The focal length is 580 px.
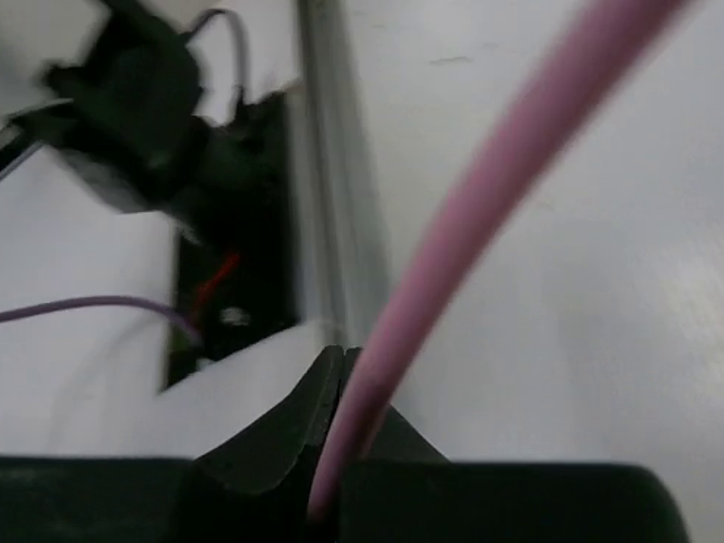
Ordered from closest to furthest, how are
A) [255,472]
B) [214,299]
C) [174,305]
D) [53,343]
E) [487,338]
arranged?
1. [255,472]
2. [487,338]
3. [214,299]
4. [174,305]
5. [53,343]

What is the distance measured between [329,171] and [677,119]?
21.0 centimetres

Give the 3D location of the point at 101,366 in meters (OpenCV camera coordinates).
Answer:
(-0.186, 0.068, 0.408)

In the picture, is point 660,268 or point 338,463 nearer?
point 338,463

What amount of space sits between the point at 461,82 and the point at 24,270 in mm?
470

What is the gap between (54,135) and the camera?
26.3 cm

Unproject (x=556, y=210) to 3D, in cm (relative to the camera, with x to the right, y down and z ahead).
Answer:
(8.7, -2.7, 25.6)

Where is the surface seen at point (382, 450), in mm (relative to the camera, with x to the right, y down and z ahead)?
(3, 25, 81)

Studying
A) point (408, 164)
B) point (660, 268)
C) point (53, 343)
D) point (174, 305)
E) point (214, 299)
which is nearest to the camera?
point (660, 268)

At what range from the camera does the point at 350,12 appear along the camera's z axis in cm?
43.2

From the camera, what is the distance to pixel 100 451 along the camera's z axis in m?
0.364

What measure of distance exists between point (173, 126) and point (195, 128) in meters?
0.023

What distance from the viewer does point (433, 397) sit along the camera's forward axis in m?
0.249

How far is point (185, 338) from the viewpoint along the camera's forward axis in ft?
1.195

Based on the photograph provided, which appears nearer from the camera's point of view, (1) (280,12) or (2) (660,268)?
(2) (660,268)

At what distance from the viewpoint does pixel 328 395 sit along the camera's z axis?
106 mm

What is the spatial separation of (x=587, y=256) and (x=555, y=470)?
0.221 metres

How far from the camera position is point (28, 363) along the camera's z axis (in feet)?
1.559

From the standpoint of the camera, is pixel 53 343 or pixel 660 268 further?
pixel 53 343

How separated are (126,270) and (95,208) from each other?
0.118 meters

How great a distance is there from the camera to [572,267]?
239 mm

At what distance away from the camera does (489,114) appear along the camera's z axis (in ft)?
1.002

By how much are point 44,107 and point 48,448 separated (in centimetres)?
25.9
